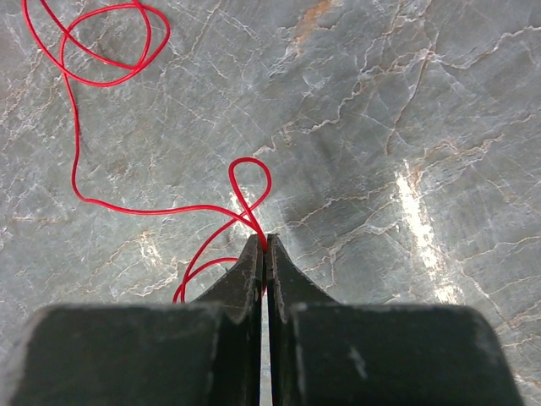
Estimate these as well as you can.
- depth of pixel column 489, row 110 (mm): 140
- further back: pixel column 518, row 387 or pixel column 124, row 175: pixel column 124, row 175
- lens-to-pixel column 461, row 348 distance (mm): 31
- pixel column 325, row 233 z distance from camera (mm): 169
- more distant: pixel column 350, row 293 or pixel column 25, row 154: pixel column 25, row 154
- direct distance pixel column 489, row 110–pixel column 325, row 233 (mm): 90
